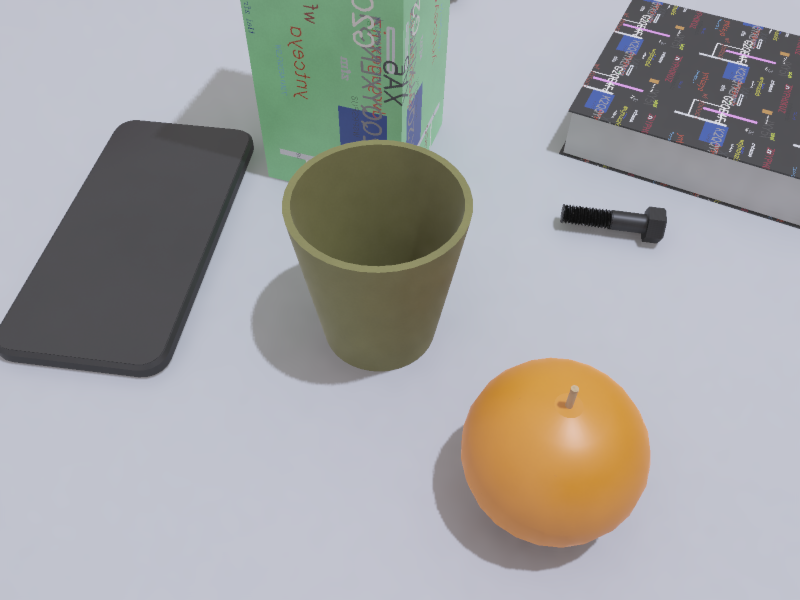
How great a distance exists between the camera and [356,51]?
0.324m

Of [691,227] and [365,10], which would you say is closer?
[365,10]

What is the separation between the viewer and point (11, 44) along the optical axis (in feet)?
1.569

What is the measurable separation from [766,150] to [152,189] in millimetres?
307

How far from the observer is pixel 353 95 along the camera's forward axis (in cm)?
34.2

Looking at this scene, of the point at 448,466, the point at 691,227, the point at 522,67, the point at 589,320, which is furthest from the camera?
the point at 522,67

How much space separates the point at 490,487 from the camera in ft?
0.817

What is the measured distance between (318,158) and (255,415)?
0.107 metres

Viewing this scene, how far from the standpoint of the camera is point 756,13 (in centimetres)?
51.1

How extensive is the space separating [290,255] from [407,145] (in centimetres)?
9.5

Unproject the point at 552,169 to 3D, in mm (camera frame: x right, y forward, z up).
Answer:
(82, 408, 70)

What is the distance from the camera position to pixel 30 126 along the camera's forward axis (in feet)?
1.401

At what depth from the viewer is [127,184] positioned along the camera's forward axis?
1.264 ft

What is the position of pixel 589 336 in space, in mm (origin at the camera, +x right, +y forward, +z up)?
(85, 338, -16)

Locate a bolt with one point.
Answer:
(620, 220)

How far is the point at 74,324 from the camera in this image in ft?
1.078

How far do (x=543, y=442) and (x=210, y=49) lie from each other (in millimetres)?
353

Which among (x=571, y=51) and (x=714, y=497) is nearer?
(x=714, y=497)
